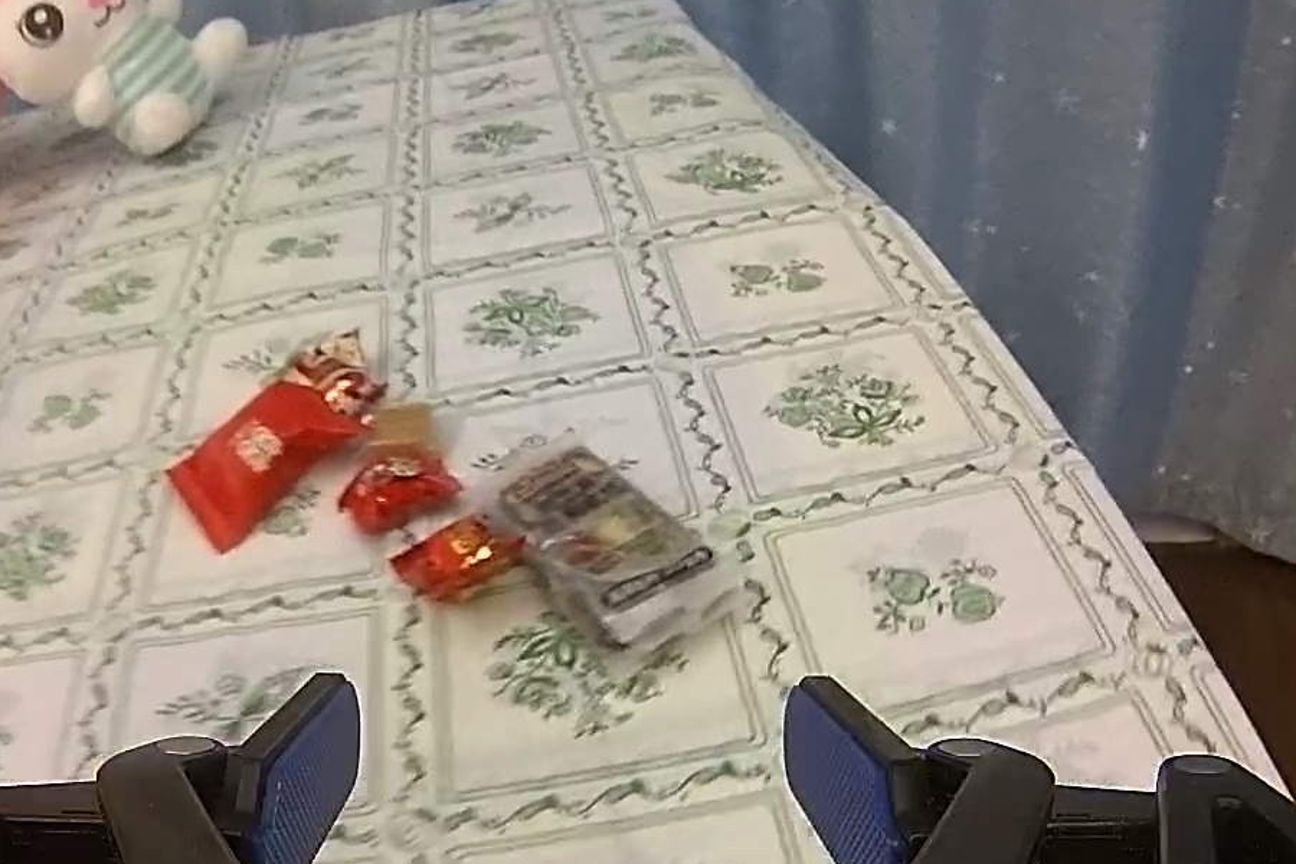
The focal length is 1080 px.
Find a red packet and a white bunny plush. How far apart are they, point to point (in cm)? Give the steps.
Red packet: at (314, 408), depth: about 37.6 cm
White bunny plush: at (74, 30), depth: about 57.0 cm
Difference across the image: about 31.5 cm
Depth difference = 57.0 - 37.6 = 19.4 cm
Straight-line distance = sqrt(difference across the image^2 + depth difference^2) = sqrt(31.5^2 + 19.4^2) = 37.0 cm
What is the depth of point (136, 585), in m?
0.34
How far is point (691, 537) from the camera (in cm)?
30.3
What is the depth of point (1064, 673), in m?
0.27
